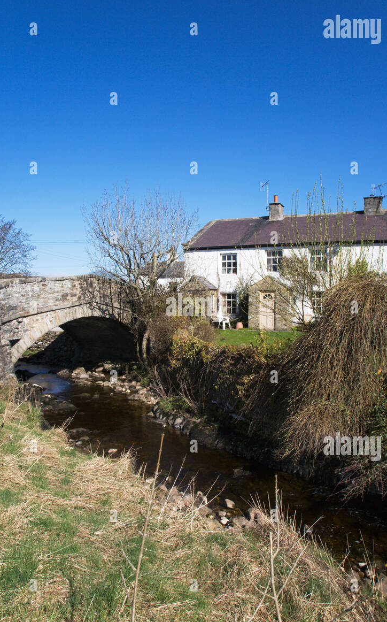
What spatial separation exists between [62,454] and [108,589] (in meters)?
4.72

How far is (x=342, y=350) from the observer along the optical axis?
8034 millimetres

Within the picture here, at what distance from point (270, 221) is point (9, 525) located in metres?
26.4

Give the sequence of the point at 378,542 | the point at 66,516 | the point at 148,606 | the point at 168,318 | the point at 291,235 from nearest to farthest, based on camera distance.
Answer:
the point at 148,606 → the point at 66,516 → the point at 378,542 → the point at 168,318 → the point at 291,235

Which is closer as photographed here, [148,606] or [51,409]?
[148,606]

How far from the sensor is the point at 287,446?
27.9 feet

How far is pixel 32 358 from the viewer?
26236 millimetres

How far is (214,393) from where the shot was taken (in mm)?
13139

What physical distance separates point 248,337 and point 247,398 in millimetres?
8280

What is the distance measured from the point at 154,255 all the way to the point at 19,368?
11058 millimetres

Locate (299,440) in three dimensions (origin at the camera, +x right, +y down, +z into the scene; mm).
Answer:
(2096, 2567, 8200)

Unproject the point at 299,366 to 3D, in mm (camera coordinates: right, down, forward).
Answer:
(2216, 1153, 8751)

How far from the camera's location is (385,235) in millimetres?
24747

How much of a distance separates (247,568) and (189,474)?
5.04 m

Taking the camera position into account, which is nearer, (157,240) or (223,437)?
(223,437)

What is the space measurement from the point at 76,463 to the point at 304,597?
482cm

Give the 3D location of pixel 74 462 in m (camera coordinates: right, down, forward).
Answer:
(-2.23, 2.85, 7.78)

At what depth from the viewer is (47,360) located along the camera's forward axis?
26.0 meters

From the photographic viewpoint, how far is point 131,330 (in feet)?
63.9

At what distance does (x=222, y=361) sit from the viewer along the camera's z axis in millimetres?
12880

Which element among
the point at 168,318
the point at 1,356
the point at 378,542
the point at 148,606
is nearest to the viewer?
the point at 148,606

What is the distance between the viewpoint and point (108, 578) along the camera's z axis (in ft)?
13.2

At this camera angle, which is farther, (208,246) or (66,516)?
(208,246)
